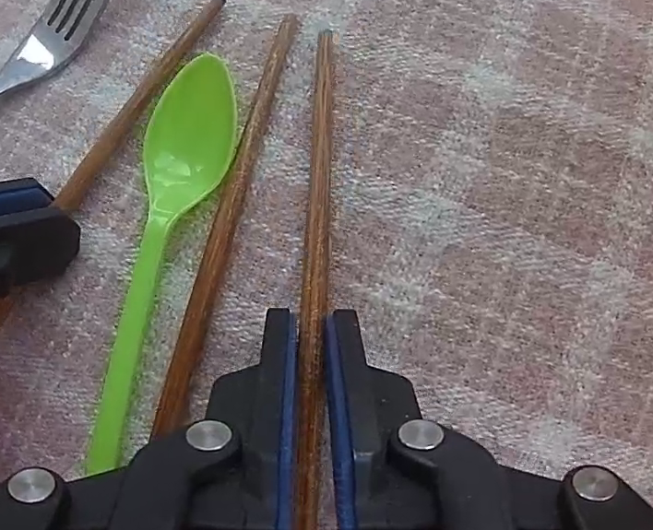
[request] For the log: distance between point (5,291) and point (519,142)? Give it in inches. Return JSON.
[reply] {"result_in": 5.1}
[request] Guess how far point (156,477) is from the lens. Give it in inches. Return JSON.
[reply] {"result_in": 2.9}
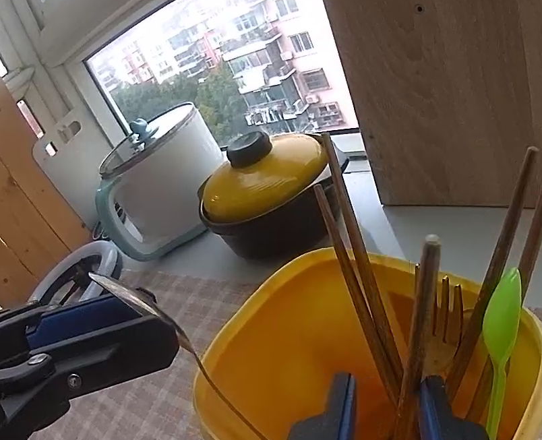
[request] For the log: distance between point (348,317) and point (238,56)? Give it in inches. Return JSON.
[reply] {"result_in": 19.5}
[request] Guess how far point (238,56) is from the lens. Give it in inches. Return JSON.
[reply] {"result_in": 23.6}
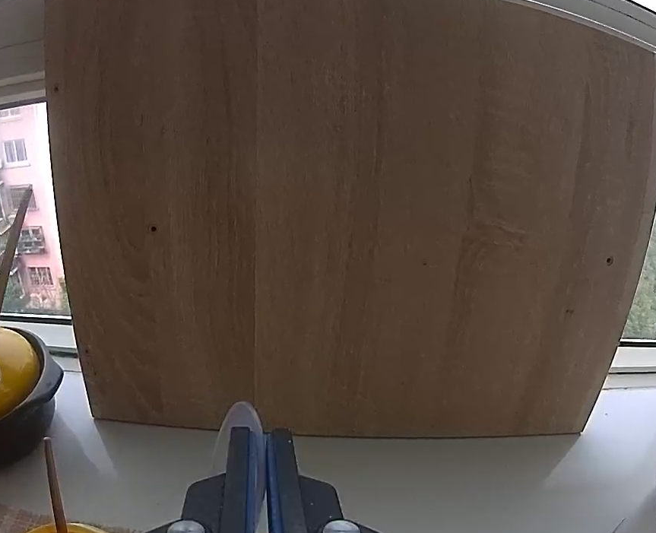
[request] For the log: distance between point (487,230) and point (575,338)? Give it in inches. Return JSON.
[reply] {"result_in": 6.2}
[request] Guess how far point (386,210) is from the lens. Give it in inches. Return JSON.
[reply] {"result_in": 14.5}
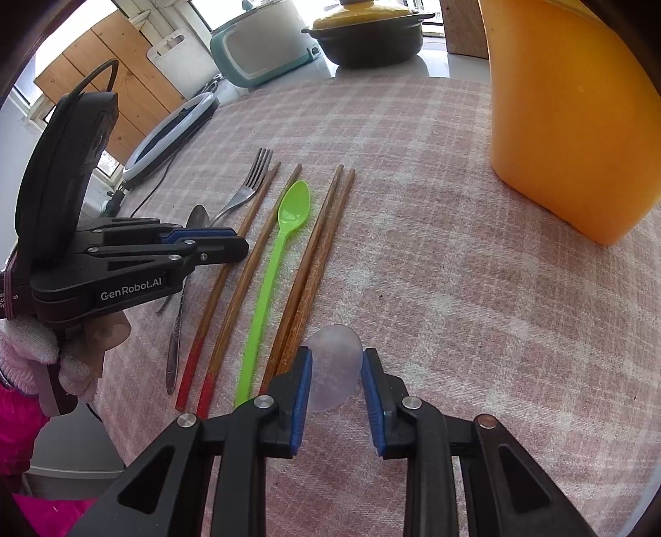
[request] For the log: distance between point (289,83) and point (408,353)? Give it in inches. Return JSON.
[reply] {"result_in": 16.0}
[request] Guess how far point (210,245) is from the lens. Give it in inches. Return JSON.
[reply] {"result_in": 5.9}
